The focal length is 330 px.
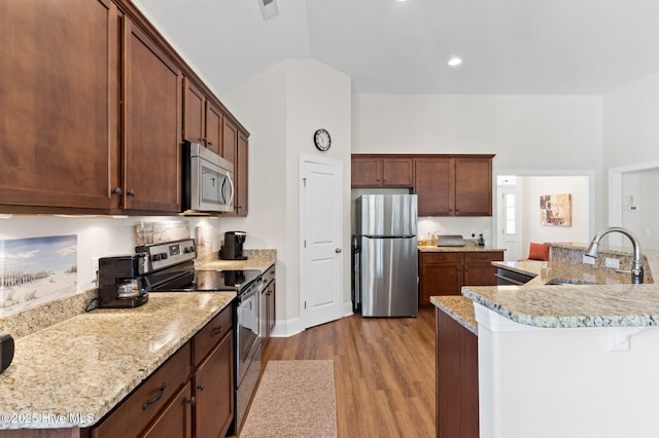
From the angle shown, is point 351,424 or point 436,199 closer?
point 351,424

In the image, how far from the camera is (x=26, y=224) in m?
1.35

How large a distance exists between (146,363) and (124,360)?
9 centimetres

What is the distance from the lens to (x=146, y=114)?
1660 mm

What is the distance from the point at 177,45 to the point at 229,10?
1.69ft

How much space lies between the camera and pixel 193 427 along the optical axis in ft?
4.71

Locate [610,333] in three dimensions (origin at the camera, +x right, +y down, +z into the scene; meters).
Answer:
(0.90, 0.37, 1.05)

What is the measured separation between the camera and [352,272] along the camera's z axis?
485 cm

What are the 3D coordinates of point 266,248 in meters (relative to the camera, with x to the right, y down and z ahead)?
(-0.75, 0.35, 3.88)

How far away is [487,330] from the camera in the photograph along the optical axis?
1.06 m

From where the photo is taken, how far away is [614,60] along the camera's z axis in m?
4.30

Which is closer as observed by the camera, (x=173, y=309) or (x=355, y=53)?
(x=173, y=309)

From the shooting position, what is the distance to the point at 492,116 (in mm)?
5375

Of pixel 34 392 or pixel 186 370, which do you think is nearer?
pixel 34 392

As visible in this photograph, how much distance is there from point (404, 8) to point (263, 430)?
381cm

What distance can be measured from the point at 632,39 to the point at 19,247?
5.88 metres

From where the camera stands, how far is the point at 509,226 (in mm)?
7434

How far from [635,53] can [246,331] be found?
222 inches

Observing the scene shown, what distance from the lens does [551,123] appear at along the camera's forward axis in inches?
213

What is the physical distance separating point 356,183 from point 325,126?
111 centimetres

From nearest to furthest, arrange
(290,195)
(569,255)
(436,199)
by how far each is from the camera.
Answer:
(569,255)
(290,195)
(436,199)

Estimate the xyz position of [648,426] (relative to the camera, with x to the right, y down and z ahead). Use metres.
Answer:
(1.04, 0.68, 1.07)

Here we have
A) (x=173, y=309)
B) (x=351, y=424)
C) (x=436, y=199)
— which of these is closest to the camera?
(x=173, y=309)
